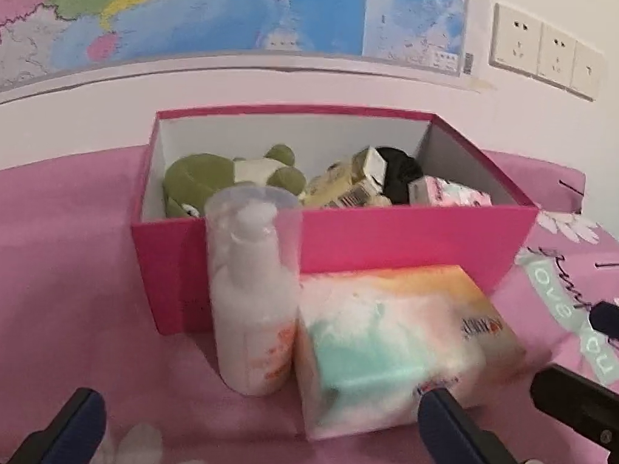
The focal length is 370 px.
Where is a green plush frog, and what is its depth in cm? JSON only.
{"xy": [209, 179], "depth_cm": 29.8}
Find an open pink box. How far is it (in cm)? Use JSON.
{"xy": [397, 246], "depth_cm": 21.9}
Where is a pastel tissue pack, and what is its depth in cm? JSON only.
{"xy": [391, 343], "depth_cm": 17.2}
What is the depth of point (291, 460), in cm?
18.4
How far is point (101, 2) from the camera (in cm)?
26.7
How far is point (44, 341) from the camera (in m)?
0.238
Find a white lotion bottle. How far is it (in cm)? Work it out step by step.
Location: (254, 300)
Endpoints: (209, 290), (300, 290)
Apparent size = 300 − 209 = 91 px
Physical size ≈ 4.5 cm
Depth = focal length × physical size / apparent size = 370 × 4.5 / 91 = 18.3 cm
